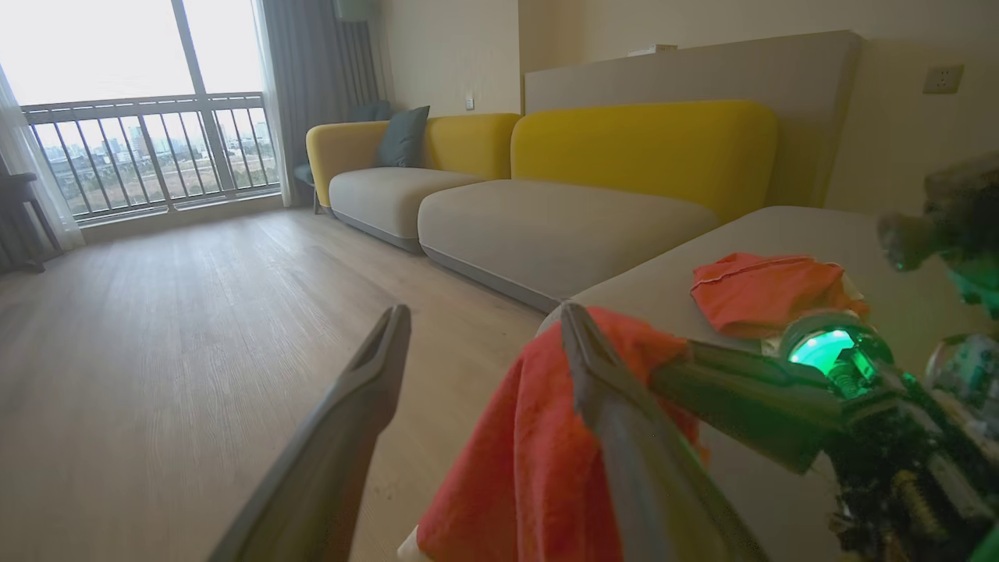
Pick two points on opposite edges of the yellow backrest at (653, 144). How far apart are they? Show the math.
True size ≈ 111.6 cm
Endpoints: (524, 117), (771, 169)
Size in pixels = √((771 - 524)² + (169 - 117)²) = 252 px
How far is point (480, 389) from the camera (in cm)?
100.1
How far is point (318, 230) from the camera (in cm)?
255.8
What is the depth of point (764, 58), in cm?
130.9
